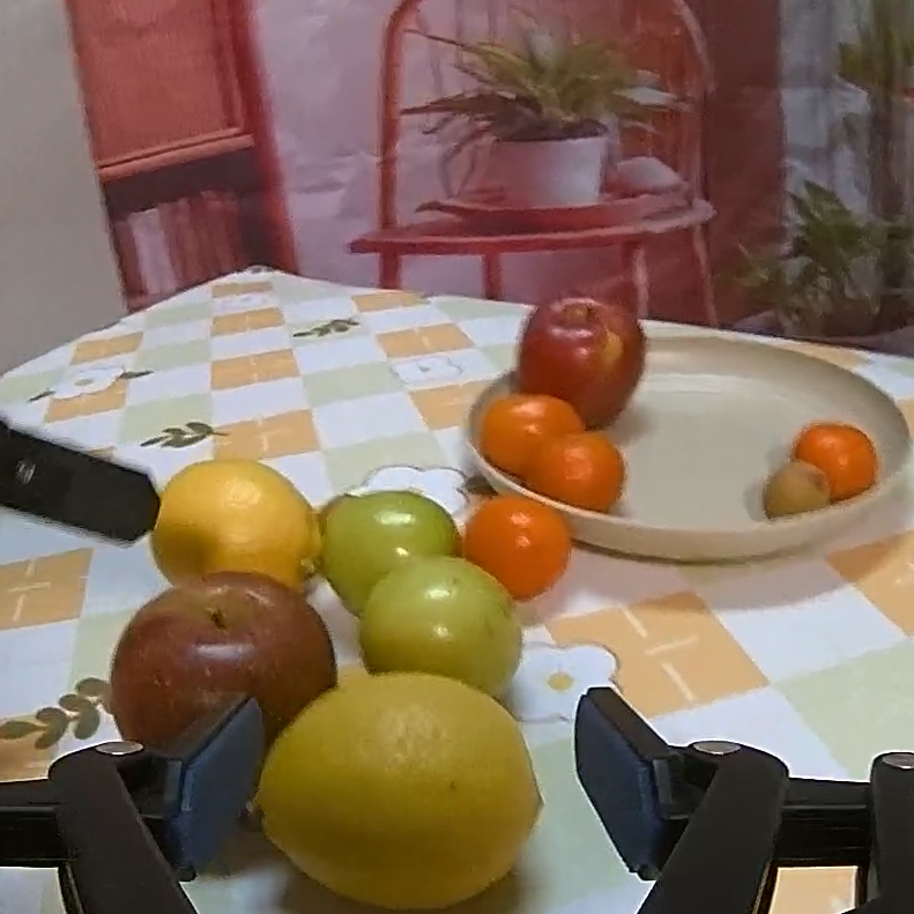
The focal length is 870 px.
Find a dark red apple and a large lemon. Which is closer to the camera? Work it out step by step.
Dark red apple: pixel (217, 638), depth ≈ 21.3 cm
Large lemon: pixel (398, 789), depth ≈ 17.0 cm
Compare the depths: 17.0 < 21.3
Answer: large lemon
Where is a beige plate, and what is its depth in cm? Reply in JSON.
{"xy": [719, 409], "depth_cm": 40.6}
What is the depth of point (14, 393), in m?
0.563
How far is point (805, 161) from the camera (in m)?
1.003
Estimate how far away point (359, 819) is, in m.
0.170
